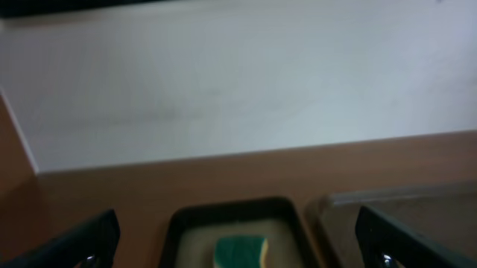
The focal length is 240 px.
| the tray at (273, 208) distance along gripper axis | 22.8 centimeters |
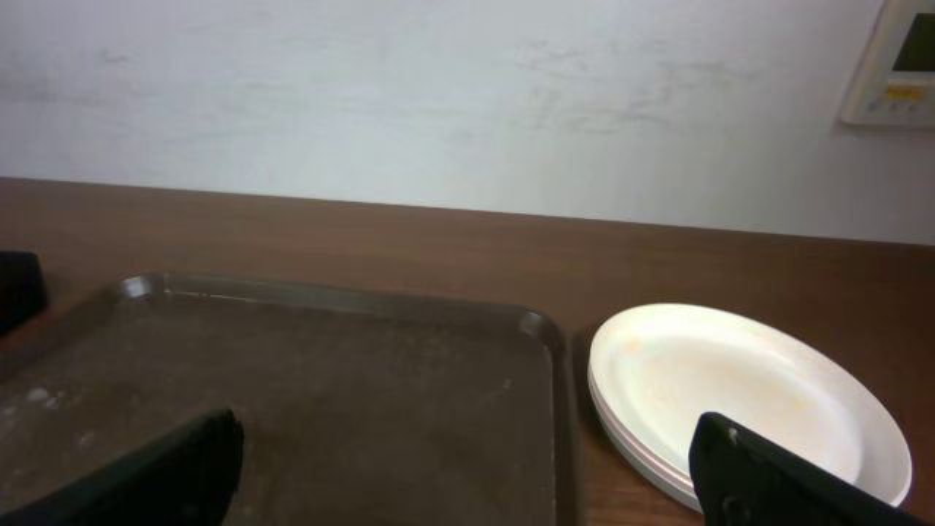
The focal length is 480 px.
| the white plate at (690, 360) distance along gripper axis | 23.0 centimeters |
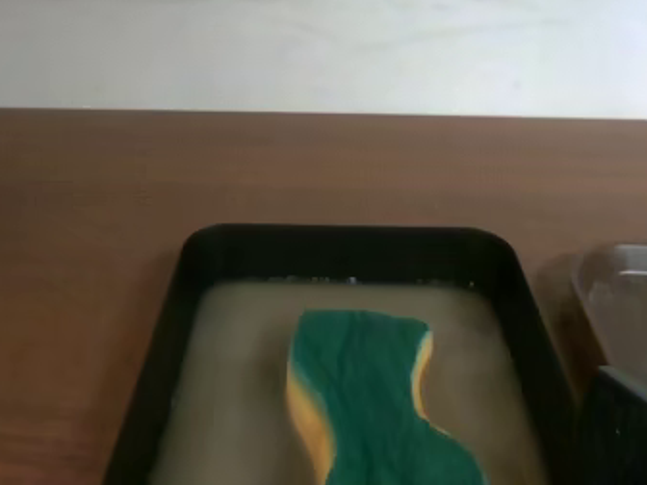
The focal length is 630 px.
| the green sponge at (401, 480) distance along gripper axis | 9.3 centimeters |
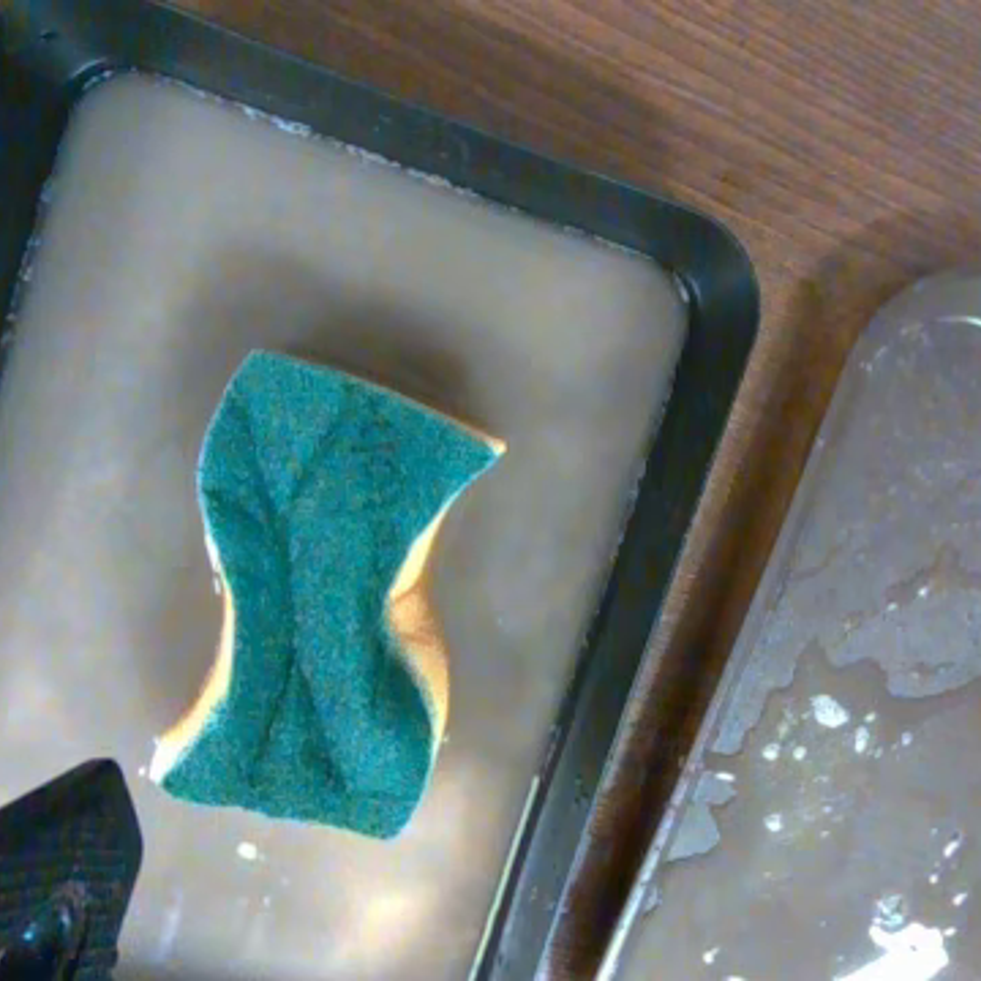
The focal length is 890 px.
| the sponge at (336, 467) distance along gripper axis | 12.8 centimeters |
